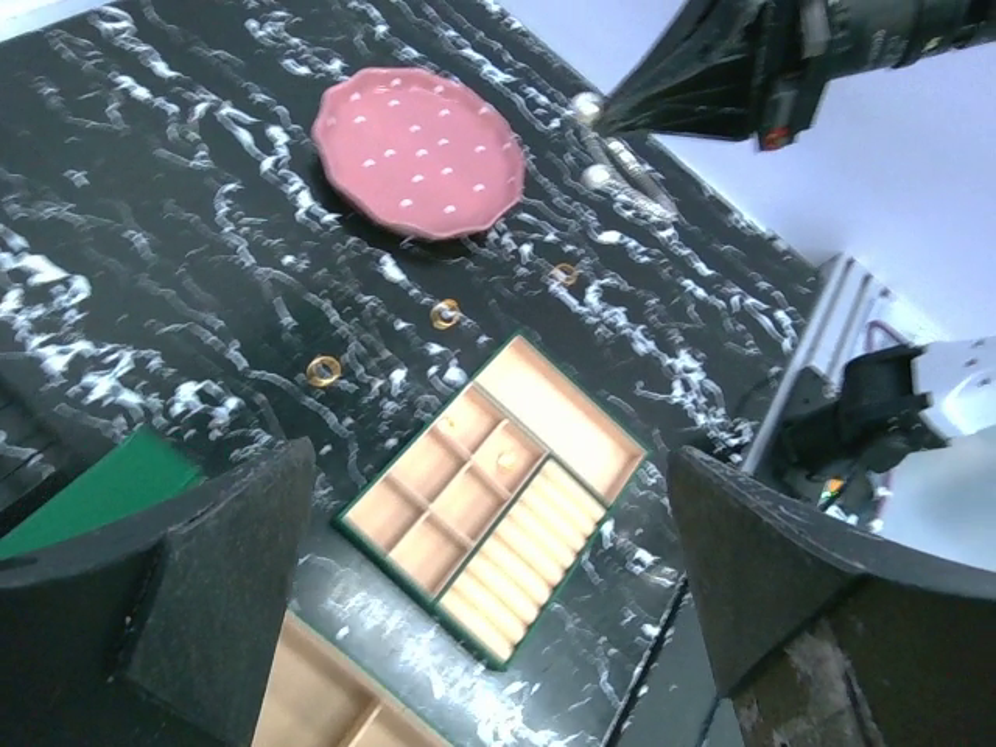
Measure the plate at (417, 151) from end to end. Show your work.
Actual size ≈ 19.5 cm
Opposite edges: (333, 86), (501, 217)
Size in pixels = √((501 − 333)² + (217 − 86)²) = 213 px
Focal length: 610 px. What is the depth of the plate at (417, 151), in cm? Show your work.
Distance = focal length × actual size / size in pixels = 610 × 19.5 / 213 = 55.8 cm
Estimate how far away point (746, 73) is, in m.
0.273
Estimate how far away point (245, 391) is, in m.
0.439
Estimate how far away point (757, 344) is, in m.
0.648
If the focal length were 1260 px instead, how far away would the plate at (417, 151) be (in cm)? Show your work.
Distance = focal length × actual size / size in pixels = 1260 × 19.5 / 213 = 115.4 cm
